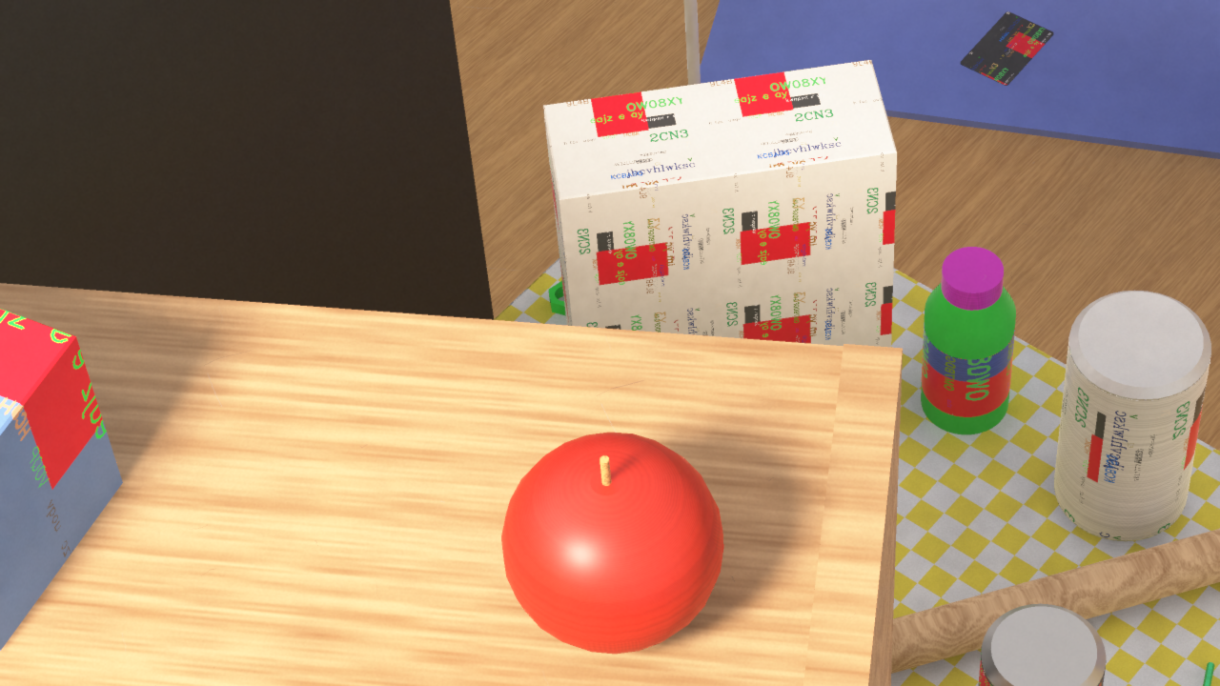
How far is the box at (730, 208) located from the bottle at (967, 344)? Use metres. about 0.16 m
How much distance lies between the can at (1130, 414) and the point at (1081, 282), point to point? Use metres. about 1.26 m
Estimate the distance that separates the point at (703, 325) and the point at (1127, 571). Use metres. about 0.24 m
